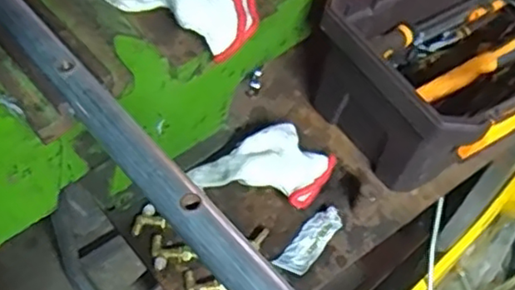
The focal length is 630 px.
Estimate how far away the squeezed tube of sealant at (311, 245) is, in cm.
68.0
